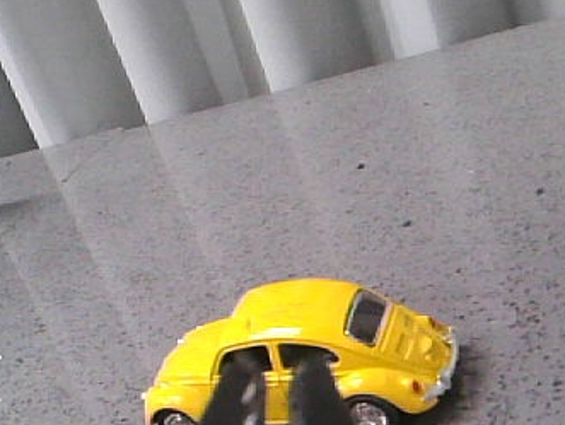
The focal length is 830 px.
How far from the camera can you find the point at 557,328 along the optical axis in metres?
0.281

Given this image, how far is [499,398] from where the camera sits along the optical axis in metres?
0.259

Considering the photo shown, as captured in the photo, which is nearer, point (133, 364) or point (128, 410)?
point (128, 410)

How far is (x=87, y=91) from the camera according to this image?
2.506ft

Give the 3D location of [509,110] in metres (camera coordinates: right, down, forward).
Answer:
(0.128, -0.058, 0.475)

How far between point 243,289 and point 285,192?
0.346 ft

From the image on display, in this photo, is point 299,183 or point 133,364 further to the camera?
point 299,183

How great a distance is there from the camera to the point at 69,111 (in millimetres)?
769

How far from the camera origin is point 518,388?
260 millimetres

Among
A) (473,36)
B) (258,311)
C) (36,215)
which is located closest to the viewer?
(258,311)

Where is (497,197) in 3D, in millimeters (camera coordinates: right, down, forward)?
(98, -7, 382)

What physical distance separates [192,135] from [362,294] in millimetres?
401

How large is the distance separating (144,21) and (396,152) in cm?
31.8

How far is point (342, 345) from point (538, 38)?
0.398 metres

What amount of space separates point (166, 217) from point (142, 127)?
0.962 ft

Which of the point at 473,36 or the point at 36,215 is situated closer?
the point at 36,215

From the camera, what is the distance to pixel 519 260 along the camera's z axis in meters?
0.328

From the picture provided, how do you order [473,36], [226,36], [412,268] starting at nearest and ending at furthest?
1. [412,268]
2. [473,36]
3. [226,36]

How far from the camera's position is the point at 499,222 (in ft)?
1.182

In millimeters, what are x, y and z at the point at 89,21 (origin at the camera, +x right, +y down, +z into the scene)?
(-173, -171, 742)

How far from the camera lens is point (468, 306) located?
310 mm

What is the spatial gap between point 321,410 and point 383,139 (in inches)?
16.18

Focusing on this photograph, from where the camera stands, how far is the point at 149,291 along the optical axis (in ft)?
1.370
